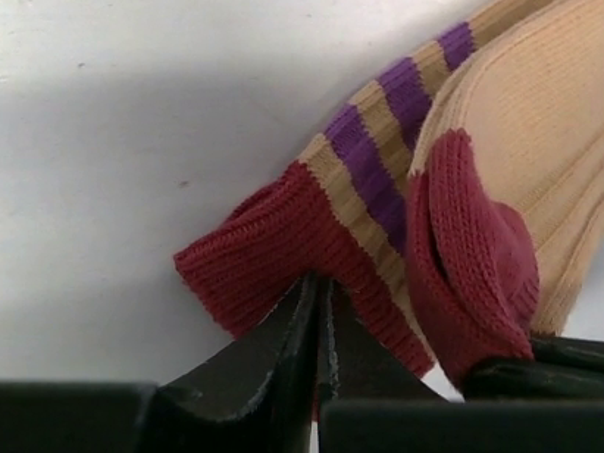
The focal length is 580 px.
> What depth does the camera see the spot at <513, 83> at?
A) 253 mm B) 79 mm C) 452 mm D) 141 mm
D
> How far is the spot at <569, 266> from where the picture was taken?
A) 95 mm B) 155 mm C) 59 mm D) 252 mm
B
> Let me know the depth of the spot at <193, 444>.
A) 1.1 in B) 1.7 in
B
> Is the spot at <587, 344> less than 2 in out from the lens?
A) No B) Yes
A
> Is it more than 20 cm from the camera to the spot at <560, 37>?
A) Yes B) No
B
